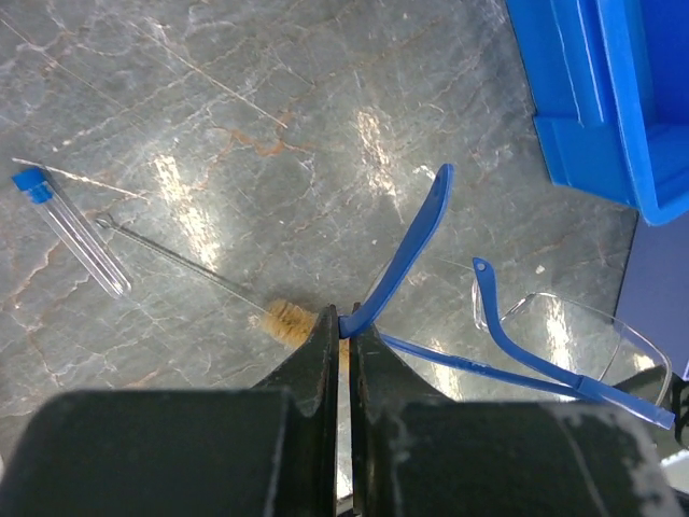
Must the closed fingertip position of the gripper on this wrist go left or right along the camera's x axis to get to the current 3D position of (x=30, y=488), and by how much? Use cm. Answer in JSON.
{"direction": "left", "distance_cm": 2.1}

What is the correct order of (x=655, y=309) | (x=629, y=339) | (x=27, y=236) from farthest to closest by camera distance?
(x=629, y=339) > (x=655, y=309) > (x=27, y=236)

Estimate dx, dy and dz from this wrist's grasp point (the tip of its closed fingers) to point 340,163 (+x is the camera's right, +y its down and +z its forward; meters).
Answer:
(-0.004, -0.078, 0.109)

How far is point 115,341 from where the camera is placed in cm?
26.8

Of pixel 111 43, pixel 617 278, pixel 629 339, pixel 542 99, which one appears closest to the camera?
pixel 111 43

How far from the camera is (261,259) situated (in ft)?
0.885

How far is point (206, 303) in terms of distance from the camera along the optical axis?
272mm

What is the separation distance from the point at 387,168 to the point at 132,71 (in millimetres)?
150

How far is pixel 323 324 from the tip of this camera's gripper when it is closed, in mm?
30

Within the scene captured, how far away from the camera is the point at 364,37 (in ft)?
0.772

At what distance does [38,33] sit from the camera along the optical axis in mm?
203

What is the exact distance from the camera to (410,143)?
0.866ft

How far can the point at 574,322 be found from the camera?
350 mm

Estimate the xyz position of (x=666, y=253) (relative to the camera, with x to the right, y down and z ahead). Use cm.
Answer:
(22.8, -0.5, 30.1)

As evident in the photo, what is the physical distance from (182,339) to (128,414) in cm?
26.5

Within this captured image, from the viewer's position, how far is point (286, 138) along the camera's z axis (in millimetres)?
246

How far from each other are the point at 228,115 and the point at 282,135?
3.1 centimetres

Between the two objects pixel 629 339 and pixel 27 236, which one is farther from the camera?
pixel 629 339

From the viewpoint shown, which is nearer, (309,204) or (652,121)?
(309,204)

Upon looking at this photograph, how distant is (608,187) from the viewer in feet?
0.802

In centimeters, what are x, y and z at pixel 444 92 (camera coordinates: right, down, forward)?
(5.7, -10.2, 25.6)

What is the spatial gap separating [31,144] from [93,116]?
35 mm

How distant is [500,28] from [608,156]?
0.099m

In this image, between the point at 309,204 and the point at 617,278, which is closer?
the point at 309,204

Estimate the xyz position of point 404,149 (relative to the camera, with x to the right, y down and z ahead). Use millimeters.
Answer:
(34, -69, 264)

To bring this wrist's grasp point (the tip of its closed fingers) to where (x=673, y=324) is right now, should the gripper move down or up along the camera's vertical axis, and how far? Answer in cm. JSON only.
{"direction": "down", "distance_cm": 2.8}

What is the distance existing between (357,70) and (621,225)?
0.776ft
